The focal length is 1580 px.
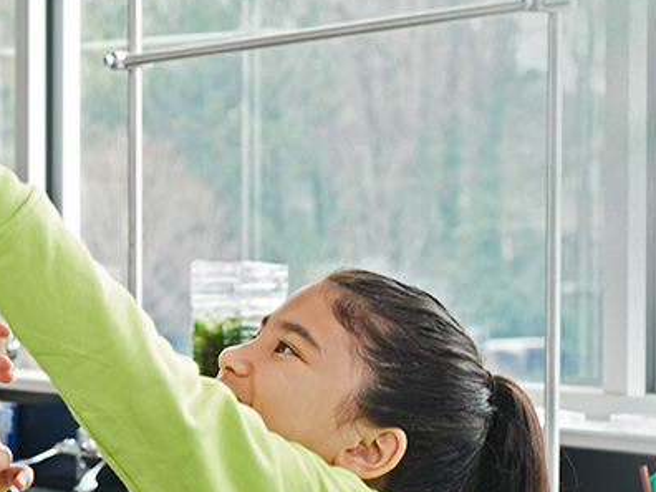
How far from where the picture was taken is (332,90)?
173 centimetres

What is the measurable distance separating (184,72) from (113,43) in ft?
0.29

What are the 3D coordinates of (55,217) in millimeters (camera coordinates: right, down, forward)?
(-106, -11, 636)

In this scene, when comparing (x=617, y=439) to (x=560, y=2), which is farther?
(x=617, y=439)

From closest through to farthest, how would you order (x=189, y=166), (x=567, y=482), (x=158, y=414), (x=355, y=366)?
(x=158, y=414) → (x=355, y=366) → (x=567, y=482) → (x=189, y=166)

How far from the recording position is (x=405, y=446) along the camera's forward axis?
896 mm

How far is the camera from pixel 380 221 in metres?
1.73

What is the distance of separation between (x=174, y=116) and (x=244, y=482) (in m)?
1.14

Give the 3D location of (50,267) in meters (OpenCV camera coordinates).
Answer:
(-0.11, 0.01, 0.62)

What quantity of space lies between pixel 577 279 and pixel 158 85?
0.50 meters

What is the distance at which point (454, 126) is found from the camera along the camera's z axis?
166 centimetres

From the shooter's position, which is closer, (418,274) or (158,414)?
(158,414)

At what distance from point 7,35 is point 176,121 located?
0.80 feet

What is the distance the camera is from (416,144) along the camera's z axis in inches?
66.5

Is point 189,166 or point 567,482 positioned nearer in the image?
point 567,482

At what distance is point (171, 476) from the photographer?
0.68 metres

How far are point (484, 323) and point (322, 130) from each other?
0.26 meters

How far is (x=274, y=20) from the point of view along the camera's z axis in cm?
173

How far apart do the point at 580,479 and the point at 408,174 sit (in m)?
0.35

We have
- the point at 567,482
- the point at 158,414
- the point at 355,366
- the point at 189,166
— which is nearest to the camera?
the point at 158,414

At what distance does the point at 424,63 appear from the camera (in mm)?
1665

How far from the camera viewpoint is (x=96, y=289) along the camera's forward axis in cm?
64

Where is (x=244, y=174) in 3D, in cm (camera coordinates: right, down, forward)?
(-9, -8, 180)
